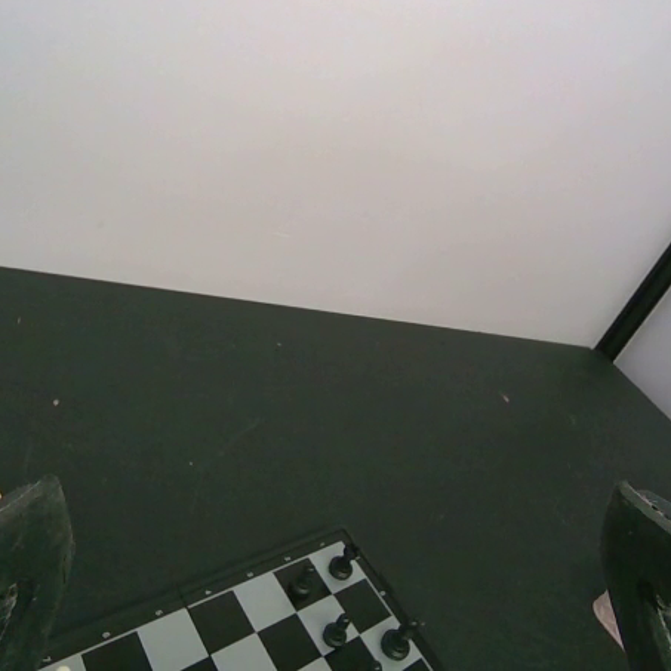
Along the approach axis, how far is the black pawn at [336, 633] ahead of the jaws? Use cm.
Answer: 17.3 cm
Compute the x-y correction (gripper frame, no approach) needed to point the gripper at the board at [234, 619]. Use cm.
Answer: Left: 6.5 cm / down: 25.3 cm
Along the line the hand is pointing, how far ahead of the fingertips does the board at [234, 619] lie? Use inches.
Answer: 6.7 in
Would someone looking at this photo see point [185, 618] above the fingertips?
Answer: No
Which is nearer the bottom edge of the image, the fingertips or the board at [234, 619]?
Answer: The board at [234, 619]
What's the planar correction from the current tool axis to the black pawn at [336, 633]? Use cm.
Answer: Left: 0.1 cm / down: 26.6 cm
